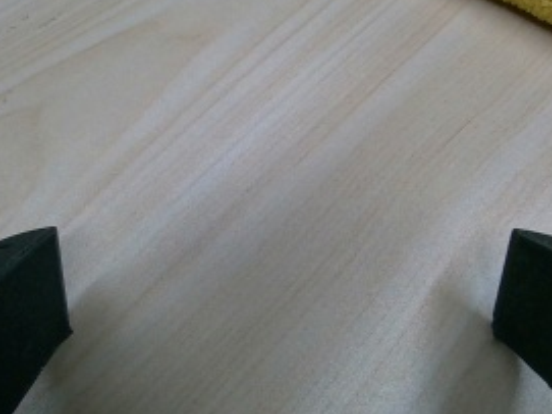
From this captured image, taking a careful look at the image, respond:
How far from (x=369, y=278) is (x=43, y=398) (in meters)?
0.075

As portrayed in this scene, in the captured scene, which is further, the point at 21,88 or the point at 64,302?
the point at 21,88

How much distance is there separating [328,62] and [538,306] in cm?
8.8

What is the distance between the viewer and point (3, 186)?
0.354ft

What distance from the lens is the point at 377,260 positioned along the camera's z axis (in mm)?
106

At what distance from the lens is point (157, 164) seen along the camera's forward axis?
11.4cm

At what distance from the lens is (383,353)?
0.096 metres

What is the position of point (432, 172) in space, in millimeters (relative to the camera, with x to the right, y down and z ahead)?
(41, -9, 119)

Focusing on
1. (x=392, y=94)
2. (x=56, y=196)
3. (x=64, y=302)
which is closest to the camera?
(x=64, y=302)

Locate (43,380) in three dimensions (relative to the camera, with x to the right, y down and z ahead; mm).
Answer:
(-49, 36, 88)

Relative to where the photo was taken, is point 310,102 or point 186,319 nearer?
point 186,319

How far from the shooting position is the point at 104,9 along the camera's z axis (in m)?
0.140

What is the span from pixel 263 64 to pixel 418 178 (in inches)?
2.19

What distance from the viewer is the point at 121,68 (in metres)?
0.129

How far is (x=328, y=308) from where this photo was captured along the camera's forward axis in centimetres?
10.0

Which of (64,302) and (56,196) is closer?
(64,302)

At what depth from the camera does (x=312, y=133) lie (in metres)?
0.122

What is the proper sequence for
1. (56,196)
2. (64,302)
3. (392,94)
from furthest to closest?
(392,94)
(56,196)
(64,302)

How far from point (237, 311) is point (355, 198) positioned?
0.135ft

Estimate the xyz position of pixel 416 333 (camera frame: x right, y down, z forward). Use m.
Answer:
(0.031, 0.028, 0.099)

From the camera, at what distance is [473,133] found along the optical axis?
0.126 m

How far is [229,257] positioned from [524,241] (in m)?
0.059

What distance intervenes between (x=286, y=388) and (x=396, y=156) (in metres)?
0.066
